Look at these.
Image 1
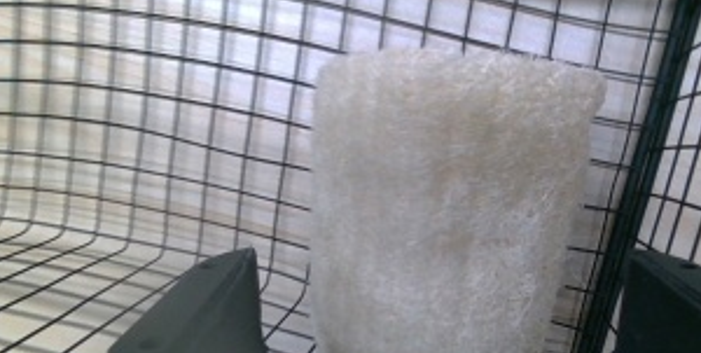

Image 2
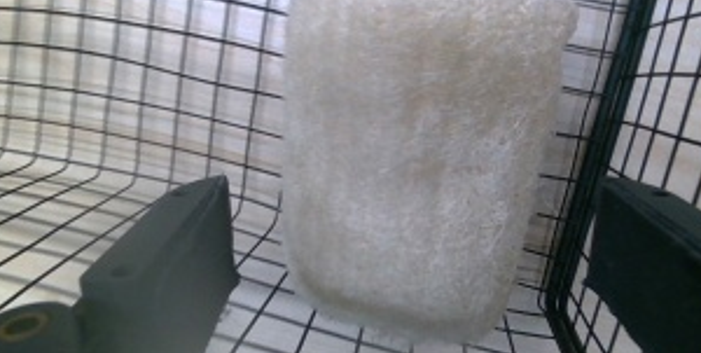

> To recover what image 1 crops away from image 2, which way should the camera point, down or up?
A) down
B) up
A
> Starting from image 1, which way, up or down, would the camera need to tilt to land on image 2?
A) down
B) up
A
